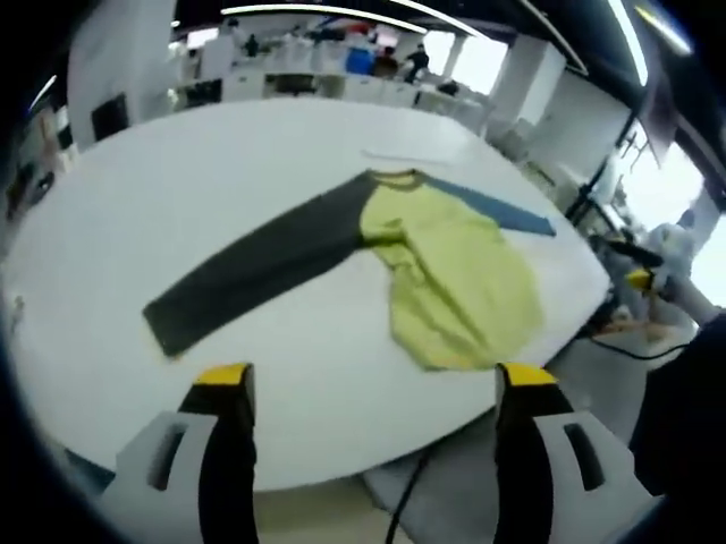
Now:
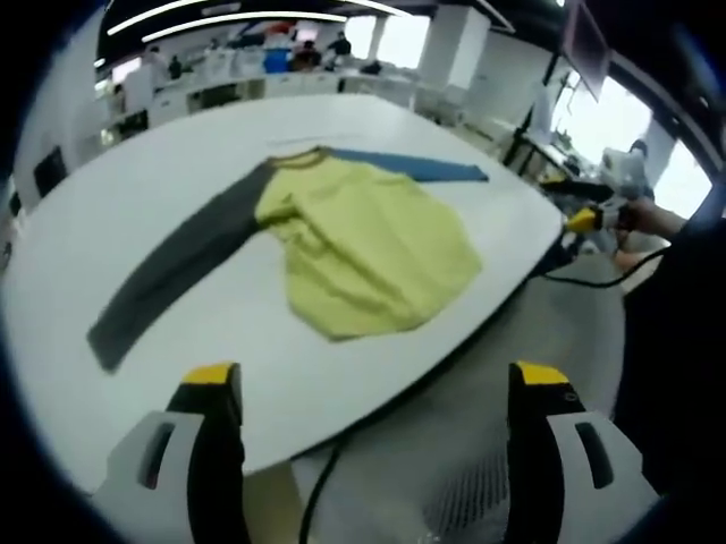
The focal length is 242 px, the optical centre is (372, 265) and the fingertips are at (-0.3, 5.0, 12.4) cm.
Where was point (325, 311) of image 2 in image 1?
[425, 343]
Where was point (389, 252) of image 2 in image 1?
[478, 296]
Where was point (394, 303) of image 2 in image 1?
[478, 344]
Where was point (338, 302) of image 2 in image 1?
[436, 336]
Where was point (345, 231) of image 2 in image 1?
[444, 268]
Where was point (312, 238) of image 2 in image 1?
[417, 270]
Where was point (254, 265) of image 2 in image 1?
[355, 283]
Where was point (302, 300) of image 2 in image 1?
[406, 330]
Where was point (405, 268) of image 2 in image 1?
[488, 313]
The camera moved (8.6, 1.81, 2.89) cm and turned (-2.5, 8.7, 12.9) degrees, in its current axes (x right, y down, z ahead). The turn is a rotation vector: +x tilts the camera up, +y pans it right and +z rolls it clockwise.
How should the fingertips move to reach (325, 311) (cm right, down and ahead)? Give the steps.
Match in image 1: (425, 343)
Lens distortion: small
Without the rotation = (425, 343) rotated by (2.5, -8.7, -12.9) degrees = (402, 321)
Shift in x = 402 − 325 = 77 px
Pixels from centre = 402 − 372 = 30 px
Depth = (focal length × move right − pixels from centre × move ahead) / shift = (242 × 8.6 − 30 × 2.89) / 77 = (2081.2 − 86.7) / 77 = 1994.5 / 77 = 25.9 cm
Right of the camera ≈ -5.2 cm
Down from the camera ≈ 5.0 cm
Offset = (right, down, depth) − fingertips = (-5.2, 5.0, 25.9) − (-0.3, 5.0, 12.4) = (-4.9, 0.0, 13.5) cm
Between the fingers? no
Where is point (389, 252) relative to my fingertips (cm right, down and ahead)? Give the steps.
Match in image 1: (478, 296)
Lens distortion: too large to triangulate
Depth ≈ 32.6 cm
Right of the camera = (x − centre x) × depth / focal length = (389 − 372) × 32.6 / 242 = 2.3 cm
Down from the camera = (y − centre y) × depth / focal length = (252 − 265) × 32.6 / 242 = -1.8 cm
Offset = (right, down, depth) − fingertips = (2.3, -1.8, 32.6) − (-0.3, 5.0, 12.4) = (2.6, -6.8, 20.2) cm
Between the fingers? no
